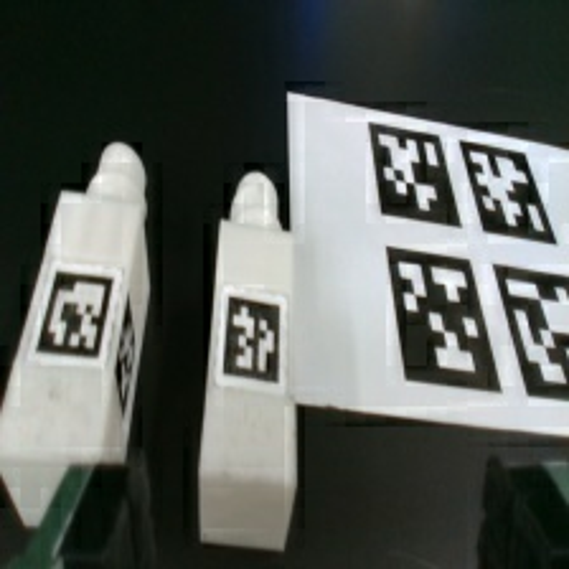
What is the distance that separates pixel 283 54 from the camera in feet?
0.907

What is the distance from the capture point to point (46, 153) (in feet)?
0.679

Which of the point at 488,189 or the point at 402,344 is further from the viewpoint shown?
the point at 488,189

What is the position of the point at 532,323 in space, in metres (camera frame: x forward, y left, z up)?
(0.212, -0.128, -0.013)

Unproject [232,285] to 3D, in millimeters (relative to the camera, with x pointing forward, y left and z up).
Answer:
(152, 21, -1)

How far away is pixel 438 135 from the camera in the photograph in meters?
0.266

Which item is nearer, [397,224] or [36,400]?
[36,400]

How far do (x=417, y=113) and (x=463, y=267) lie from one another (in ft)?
0.264

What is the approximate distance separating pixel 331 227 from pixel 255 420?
3.98 inches

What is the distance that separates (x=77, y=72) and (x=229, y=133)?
91mm

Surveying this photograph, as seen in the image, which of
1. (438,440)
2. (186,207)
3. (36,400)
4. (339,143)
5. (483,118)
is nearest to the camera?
(36,400)

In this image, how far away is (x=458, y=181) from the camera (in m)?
0.250

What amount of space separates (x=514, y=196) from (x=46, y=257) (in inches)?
10.01

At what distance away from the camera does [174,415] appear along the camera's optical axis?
0.162m

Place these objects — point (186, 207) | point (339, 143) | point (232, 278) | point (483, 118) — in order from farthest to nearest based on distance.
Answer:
point (483, 118) > point (339, 143) > point (186, 207) > point (232, 278)

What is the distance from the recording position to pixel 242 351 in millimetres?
142

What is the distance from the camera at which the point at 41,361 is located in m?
0.129

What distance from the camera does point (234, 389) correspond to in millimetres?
135

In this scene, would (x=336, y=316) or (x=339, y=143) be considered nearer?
(x=336, y=316)

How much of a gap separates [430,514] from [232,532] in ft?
0.263

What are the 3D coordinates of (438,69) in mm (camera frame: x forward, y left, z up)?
(300, -112, 88)

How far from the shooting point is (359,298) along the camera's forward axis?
201 mm

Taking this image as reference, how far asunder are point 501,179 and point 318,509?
0.183m
